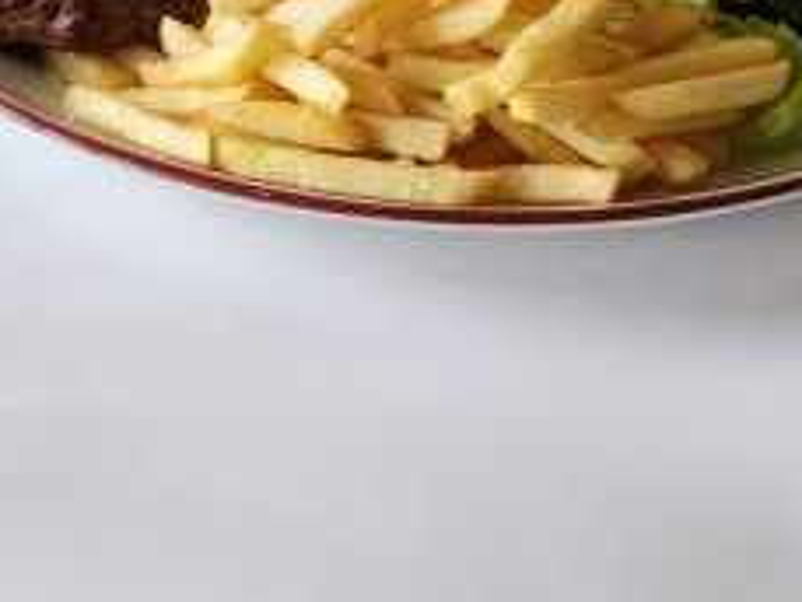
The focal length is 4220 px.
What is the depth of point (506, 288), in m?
0.944
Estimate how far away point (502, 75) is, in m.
0.932
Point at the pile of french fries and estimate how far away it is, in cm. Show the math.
Position in the image: (439, 61)
Edges: (54, 68), (782, 61)
Apparent size = √((782 - 54)² + (68 - 61)²) = 728 px
Actual size ≈ 16.4 cm
Distance from the camera = focal length × actual size / apparent size = 4220 × 16.4 / 728 = 95.1 cm
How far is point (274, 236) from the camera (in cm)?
96.0
